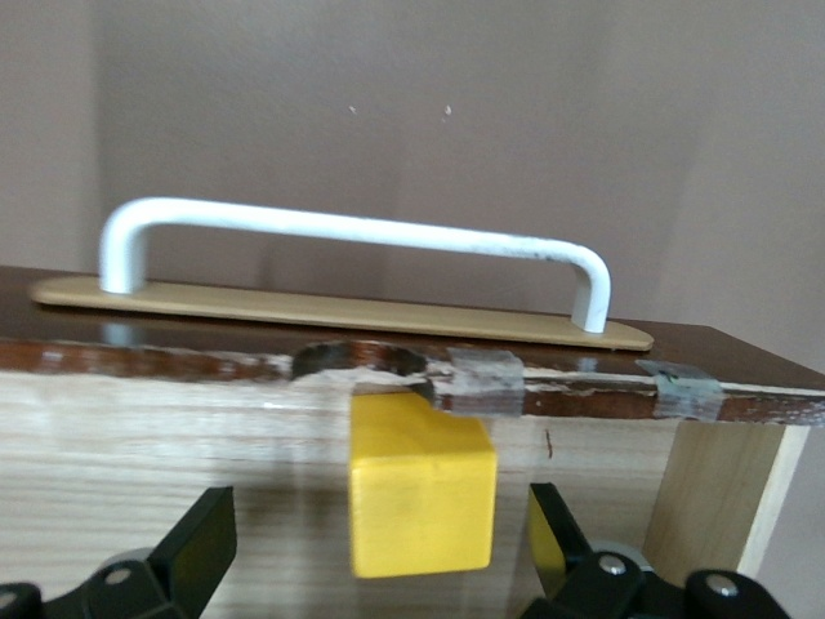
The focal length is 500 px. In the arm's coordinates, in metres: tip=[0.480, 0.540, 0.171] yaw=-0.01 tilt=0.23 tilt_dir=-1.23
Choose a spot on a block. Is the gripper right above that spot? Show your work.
Block: at (420, 485)
Spot straight below the gripper: (382, 493)
Gap right in the picture ≈ 0.012 m
Gap up in the picture ≈ 0.002 m
Picture right, in the arm's axes = (cos(yaw), sin(yaw)) = (cos(-0.01), sin(-0.01)) = (1.000, -0.010)
Picture up, in the arm's axes = (-sin(yaw), cos(yaw)) = (0.010, 1.000)
Move = gap right * picture right + gap up * picture up = 0.012 * (1.000, -0.010) + 0.002 * (0.010, 1.000) = (0.012, 0.002) m
Target = tip + move = (0.480, 0.540) + (0.012, 0.002) = (0.492, 0.542) m
Distance to move = sqrt(0.012^2 + 0.002^2) = 0.012 m
Lined up (within 0.02 m)? 0.012 < 0.02, so yes
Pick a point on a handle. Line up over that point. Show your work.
Handle: at (349, 231)
Spot straight below the gripper: (382, 493)
Gap right in the picture ≈ -0.007 m
Gap up in the picture ≈ 0.083 m
Picture right, in the arm's axes = (cos(yaw), sin(yaw)) = (cos(-0.01), sin(-0.01)) = (1.000, -0.010)
Picture up, in the arm's axes = (-sin(yaw), cos(yaw)) = (0.010, 1.000)
Move = gap right * picture right + gap up * picture up = -0.007 * (1.000, -0.010) + 0.083 * (0.010, 1.000) = (-0.006, 0.083) m
Target = tip + move = (0.480, 0.540) + (-0.006, 0.083) = (0.474, 0.623) m
Distance to move = sqrt((-0.006)^2 + 0.083^2) = 0.083 m
Lined up before the move (within 0.02 m)? 0.083 >= 0.02, so no
